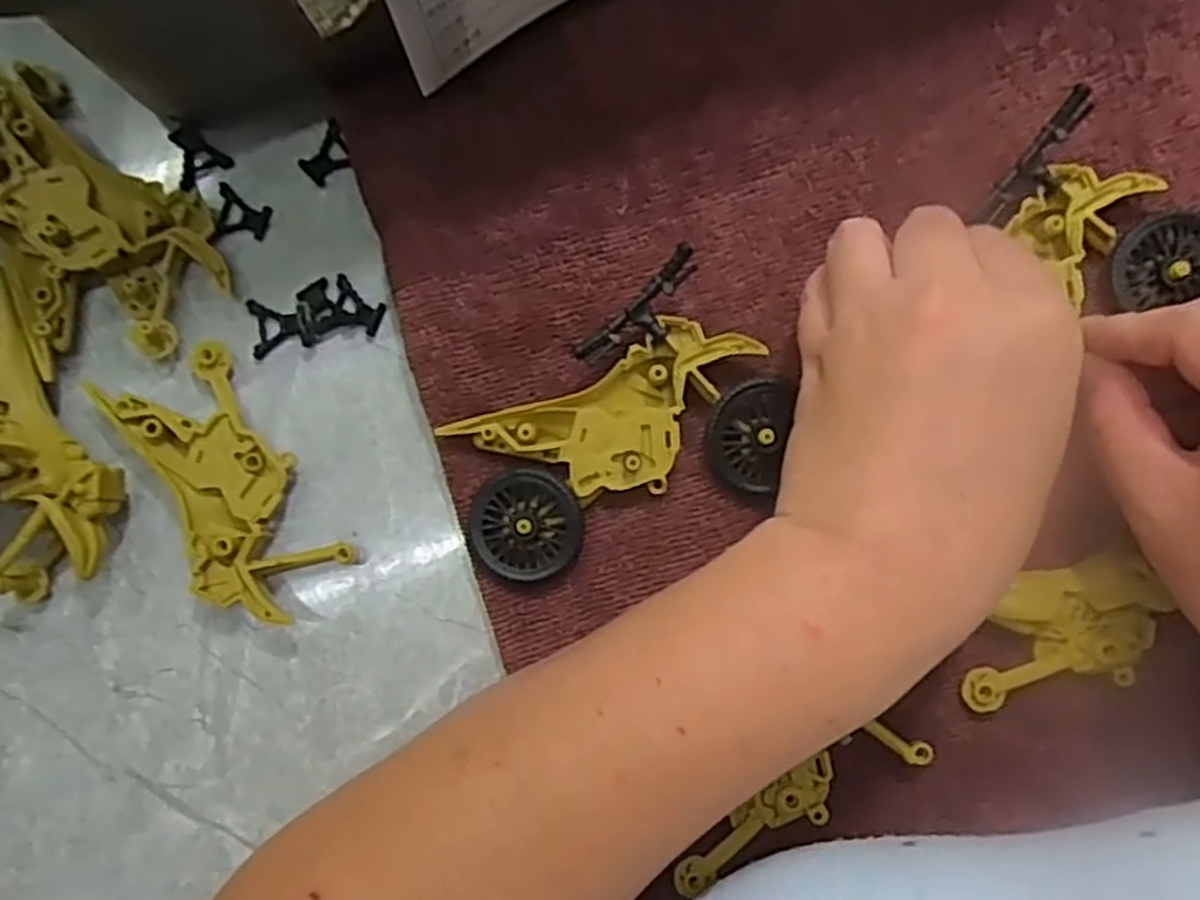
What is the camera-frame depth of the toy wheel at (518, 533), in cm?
27.6
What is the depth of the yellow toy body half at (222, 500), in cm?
28.5
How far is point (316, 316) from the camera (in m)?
0.29
